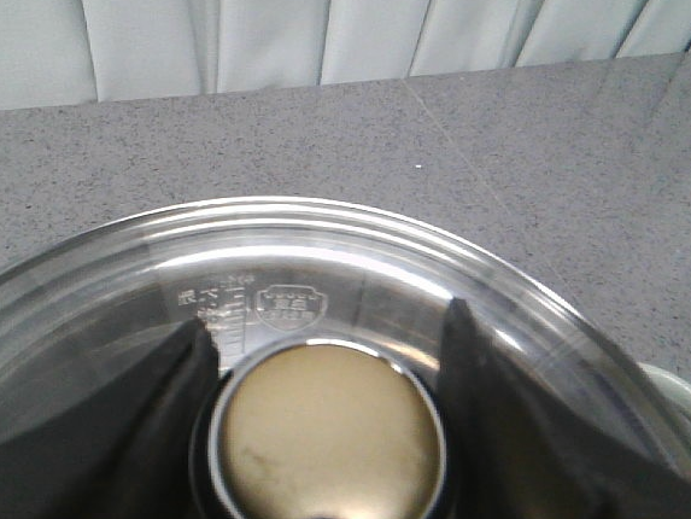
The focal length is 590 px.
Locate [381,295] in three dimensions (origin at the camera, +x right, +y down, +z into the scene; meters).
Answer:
(0.013, 0.013, 0.218)

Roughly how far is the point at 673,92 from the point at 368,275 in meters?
0.56

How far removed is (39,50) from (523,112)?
1.341 feet

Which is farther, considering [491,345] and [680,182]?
[680,182]

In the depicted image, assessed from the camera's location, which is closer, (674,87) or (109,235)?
(109,235)

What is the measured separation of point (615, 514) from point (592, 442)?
1.5 centimetres

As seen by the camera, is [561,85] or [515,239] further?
[561,85]

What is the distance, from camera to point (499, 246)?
425 millimetres

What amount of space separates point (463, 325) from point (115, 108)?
42.4 cm

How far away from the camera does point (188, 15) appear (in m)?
0.44

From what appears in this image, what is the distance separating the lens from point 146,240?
0.20 m

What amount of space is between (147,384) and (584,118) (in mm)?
560

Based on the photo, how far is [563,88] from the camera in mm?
597

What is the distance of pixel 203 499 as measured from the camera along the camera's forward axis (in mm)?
91

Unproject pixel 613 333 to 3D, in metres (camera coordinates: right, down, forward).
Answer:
(0.172, 0.047, 0.385)

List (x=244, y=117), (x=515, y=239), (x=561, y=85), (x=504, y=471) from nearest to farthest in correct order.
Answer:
(x=504, y=471)
(x=515, y=239)
(x=244, y=117)
(x=561, y=85)

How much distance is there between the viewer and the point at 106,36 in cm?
42.5

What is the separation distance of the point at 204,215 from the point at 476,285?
3.94 inches

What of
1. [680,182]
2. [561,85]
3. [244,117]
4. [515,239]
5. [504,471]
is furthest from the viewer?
[561,85]

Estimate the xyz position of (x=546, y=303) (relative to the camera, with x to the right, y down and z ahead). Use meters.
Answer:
(0.068, 0.015, 0.201)

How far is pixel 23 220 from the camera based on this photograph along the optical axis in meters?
0.37

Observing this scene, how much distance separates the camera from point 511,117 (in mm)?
545

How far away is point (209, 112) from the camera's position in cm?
47.9
